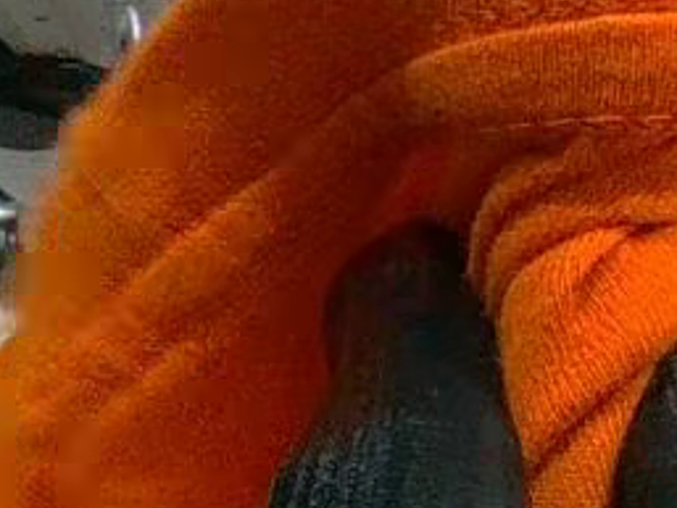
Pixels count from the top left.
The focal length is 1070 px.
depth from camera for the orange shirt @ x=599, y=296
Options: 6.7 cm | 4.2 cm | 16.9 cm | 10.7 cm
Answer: 6.7 cm
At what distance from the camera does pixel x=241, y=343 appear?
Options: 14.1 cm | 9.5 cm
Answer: 9.5 cm
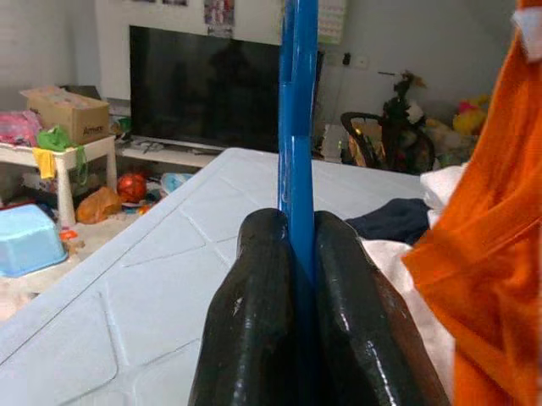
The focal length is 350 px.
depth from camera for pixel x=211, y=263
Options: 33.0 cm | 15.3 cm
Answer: 33.0 cm
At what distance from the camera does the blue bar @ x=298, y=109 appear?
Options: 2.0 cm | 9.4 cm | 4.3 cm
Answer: 9.4 cm
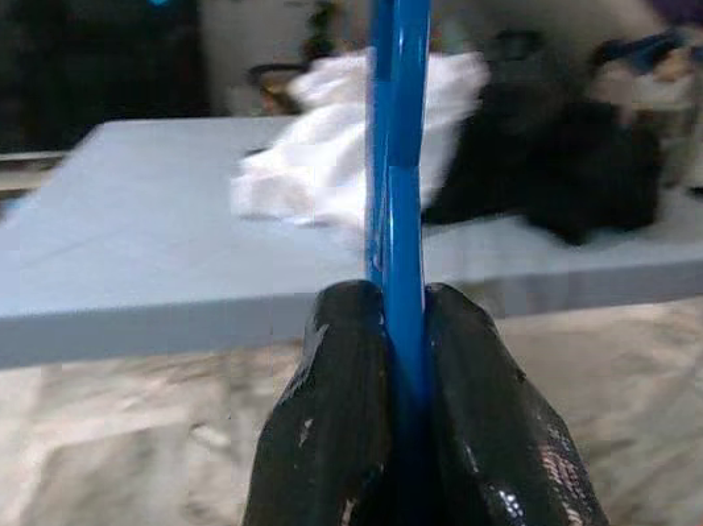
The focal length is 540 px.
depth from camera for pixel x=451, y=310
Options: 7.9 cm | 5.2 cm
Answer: 7.9 cm
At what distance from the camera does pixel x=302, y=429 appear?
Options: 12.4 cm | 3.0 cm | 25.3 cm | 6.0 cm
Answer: 6.0 cm
